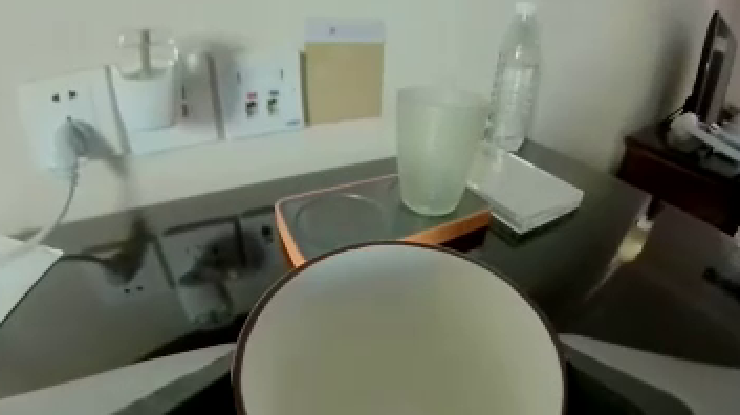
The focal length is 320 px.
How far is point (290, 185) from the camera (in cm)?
35.2
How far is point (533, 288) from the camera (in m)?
0.226
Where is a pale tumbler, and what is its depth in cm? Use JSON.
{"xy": [439, 122], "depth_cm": 23.0}
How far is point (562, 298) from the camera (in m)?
0.217
